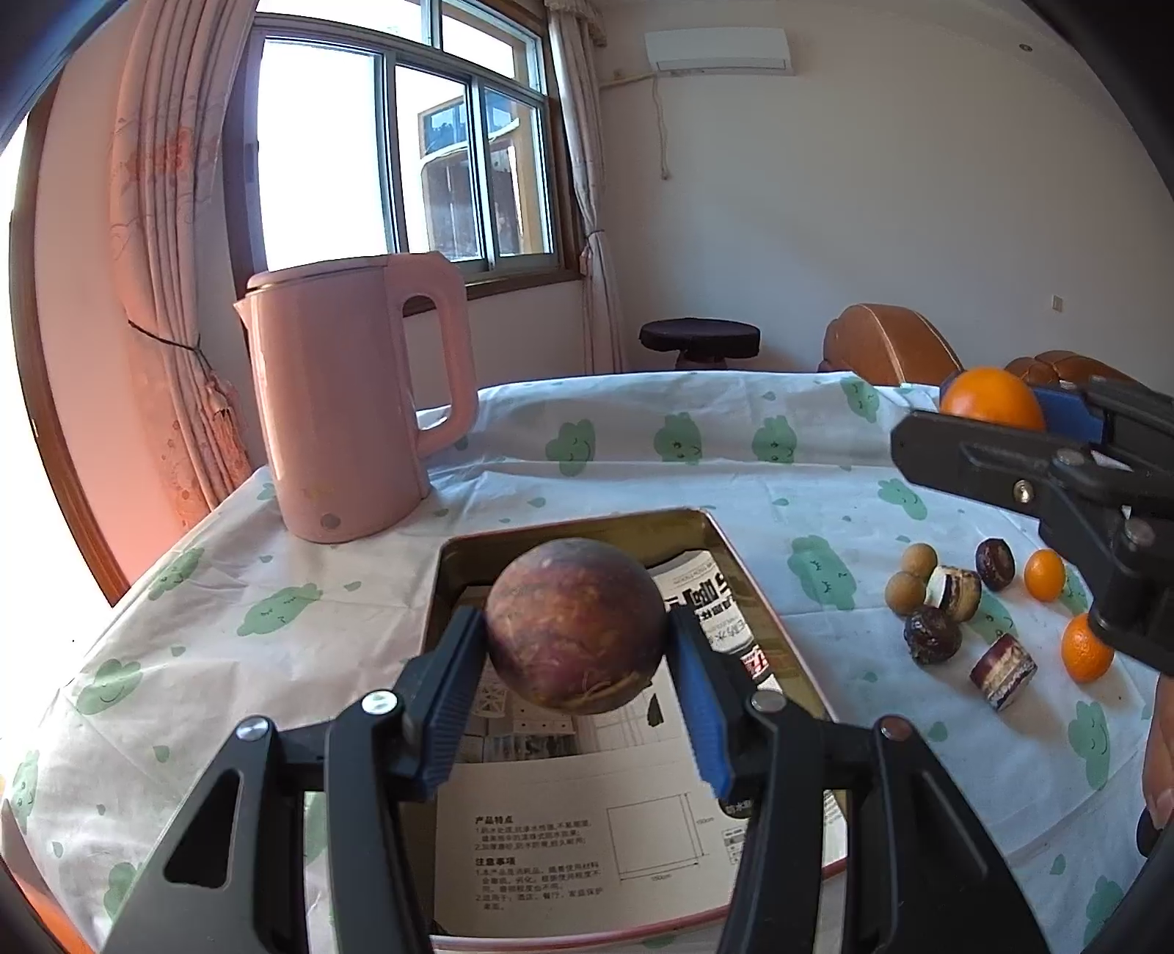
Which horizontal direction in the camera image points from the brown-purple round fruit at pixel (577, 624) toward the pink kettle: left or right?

left

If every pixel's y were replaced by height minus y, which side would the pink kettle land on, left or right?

left

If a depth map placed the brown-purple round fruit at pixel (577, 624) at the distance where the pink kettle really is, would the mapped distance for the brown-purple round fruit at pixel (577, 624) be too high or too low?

too high

